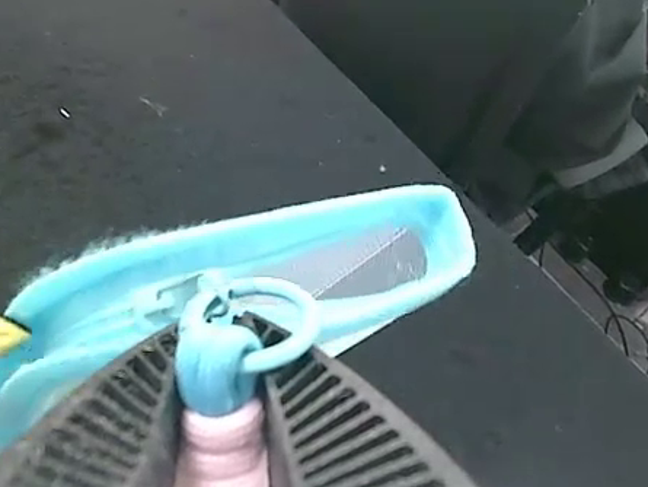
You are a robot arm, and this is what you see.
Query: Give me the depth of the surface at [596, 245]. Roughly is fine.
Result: 148 centimeters
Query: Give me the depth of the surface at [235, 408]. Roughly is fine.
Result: 11 centimeters
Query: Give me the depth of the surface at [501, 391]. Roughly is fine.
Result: 43 centimeters
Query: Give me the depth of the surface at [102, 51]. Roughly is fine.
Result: 48 centimeters
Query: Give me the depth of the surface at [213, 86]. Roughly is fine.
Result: 50 centimeters
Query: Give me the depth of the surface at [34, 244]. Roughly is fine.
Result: 36 centimeters
